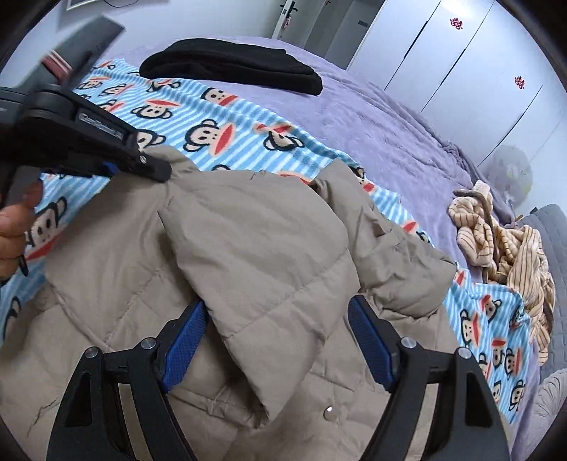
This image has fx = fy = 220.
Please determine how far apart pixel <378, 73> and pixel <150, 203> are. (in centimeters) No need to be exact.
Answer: 207
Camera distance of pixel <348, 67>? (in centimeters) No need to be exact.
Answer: 141
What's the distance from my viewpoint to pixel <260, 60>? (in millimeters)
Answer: 411
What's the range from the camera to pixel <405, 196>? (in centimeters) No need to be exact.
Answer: 41
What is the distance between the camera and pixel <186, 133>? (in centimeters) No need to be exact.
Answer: 26
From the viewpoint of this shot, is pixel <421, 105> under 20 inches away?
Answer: no
